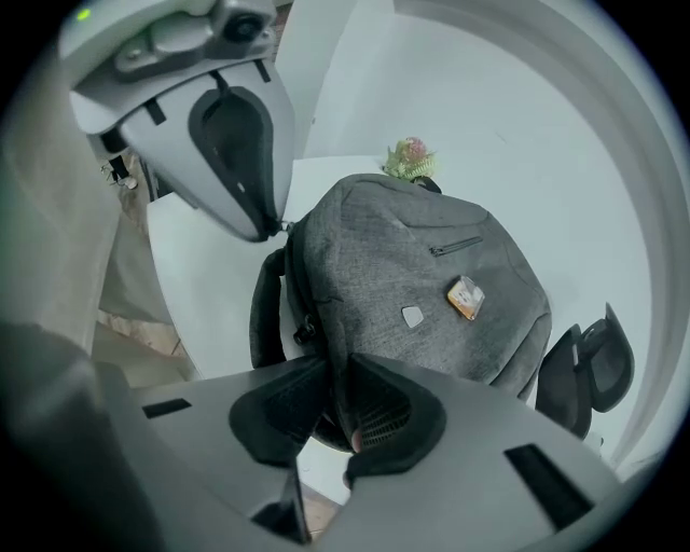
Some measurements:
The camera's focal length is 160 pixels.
In this image, the depth of the orange tag at (466, 298) is roughly 17 centimetres.
The camera sees the spot at pixel (244, 313) at a depth of 12 centimetres.
Measured from the camera, the closer of the spot at pixel (259, 214) and the spot at pixel (454, 350) is the spot at pixel (259, 214).
